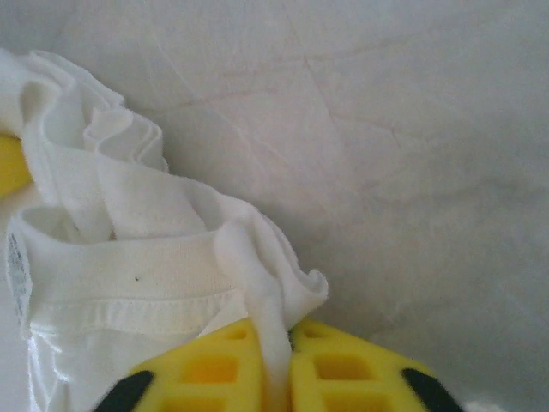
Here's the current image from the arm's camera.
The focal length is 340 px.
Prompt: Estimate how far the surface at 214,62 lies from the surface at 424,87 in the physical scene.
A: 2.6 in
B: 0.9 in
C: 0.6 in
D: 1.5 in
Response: A: 2.6 in

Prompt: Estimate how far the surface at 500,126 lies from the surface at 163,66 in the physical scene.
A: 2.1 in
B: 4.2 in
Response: B: 4.2 in

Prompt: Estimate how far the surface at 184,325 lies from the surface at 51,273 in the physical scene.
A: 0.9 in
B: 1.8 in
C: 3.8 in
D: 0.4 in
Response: B: 1.8 in

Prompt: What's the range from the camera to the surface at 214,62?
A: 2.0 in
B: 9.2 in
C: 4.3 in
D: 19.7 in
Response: C: 4.3 in

